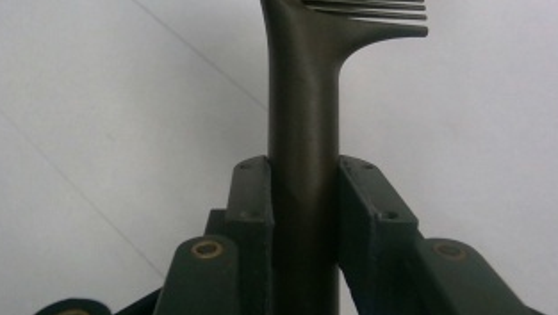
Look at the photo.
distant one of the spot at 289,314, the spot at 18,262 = The spot at 18,262.
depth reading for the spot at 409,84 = 219 millimeters.
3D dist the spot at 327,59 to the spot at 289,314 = 58 millimeters.
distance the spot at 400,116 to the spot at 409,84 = 22 millimeters.
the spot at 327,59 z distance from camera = 89 millimeters.
